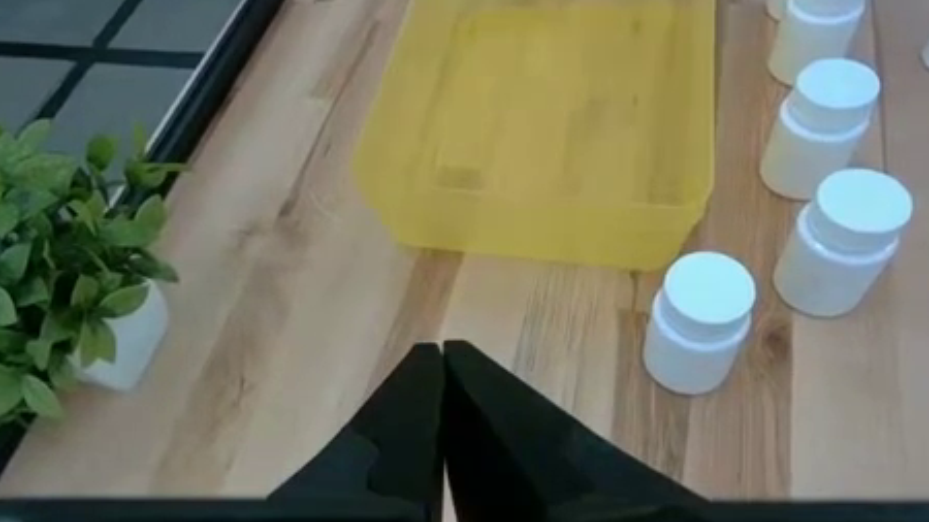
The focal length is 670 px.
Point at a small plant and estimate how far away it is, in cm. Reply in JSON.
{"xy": [31, 267], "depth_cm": 31.9}
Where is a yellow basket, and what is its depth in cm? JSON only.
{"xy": [535, 155], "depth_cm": 43.0}
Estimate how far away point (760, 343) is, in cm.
33.2
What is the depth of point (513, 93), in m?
0.47
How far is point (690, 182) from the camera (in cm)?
36.8
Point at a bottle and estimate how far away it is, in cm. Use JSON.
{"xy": [843, 242], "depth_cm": 28.9}
